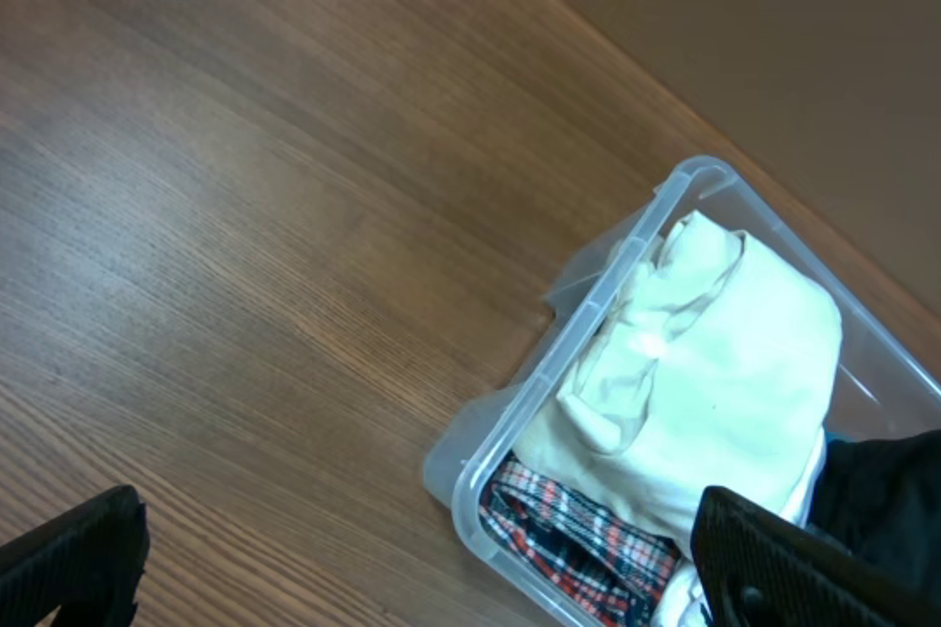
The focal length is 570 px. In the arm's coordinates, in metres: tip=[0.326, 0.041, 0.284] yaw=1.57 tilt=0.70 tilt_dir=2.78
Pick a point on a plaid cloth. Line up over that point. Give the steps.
Plaid cloth: pixel (607, 563)
Spot straight below the gripper: (293, 445)
Offset right in the picture ≈ 0.189 m
Offset up in the picture ≈ -0.069 m
Picture right, in the arm's axes = (cos(yaw), sin(yaw)) = (cos(1.57), sin(1.57)) = (0.001, 1.000)
Picture up, in the arm's axes = (-sin(yaw), cos(yaw)) = (-1.000, 0.001)
Move = offset right * picture right + offset up * picture up = 0.189 * (0.001, 1.000) + (-0.069) * (-1.000, 0.001) = (0.069, 0.189) m
New position = tip + move = (0.326, 0.041) + (0.069, 0.189) = (0.395, 0.230) m
Length of the move = sqrt(0.069^2 + 0.189^2) = 0.201 m
Lined up before the move (within 0.02 m)? 0.201 >= 0.02, so no
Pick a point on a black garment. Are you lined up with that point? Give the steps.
Black garment: pixel (898, 488)
Spot straight below the gripper: (293, 445)
Offset right in the picture ≈ 0.360 m
Offset up in the picture ≈ -0.022 m
Picture right, in the arm's axes = (cos(yaw), sin(yaw)) = (cos(1.57), sin(1.57)) = (0.001, 1.000)
Picture up, in the arm's axes = (-sin(yaw), cos(yaw)) = (-1.000, 0.001)
Move = offset right * picture right + offset up * picture up = 0.360 * (0.001, 1.000) + (-0.022) * (-1.000, 0.001) = (0.022, 0.360) m
New position = tip + move = (0.326, 0.041) + (0.022, 0.360) = (0.348, 0.401) m
Length of the move = sqrt(0.022^2 + 0.360^2) = 0.361 m
Lined up (within 0.02 m)? 0.361 >= 0.02, so no
